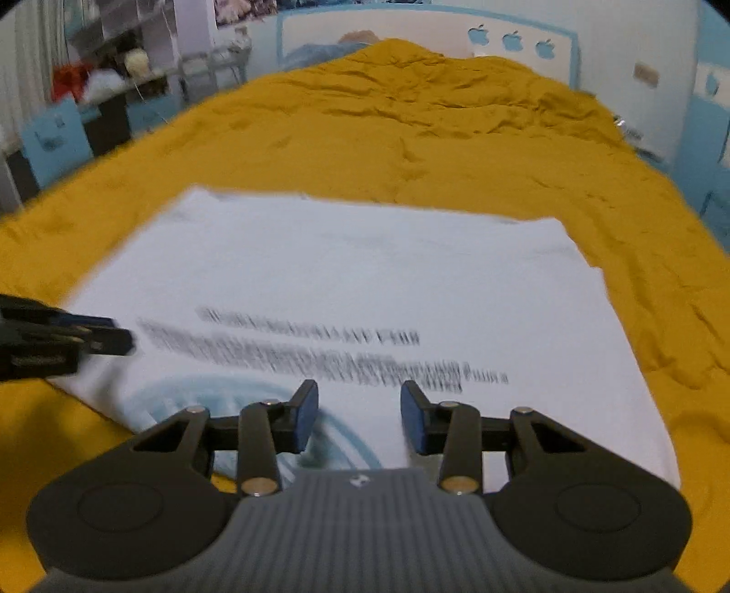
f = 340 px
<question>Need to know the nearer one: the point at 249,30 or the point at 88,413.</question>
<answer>The point at 88,413</answer>
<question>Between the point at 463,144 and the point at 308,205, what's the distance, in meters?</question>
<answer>0.369m</answer>
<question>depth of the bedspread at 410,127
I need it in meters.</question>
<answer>0.672m</answer>
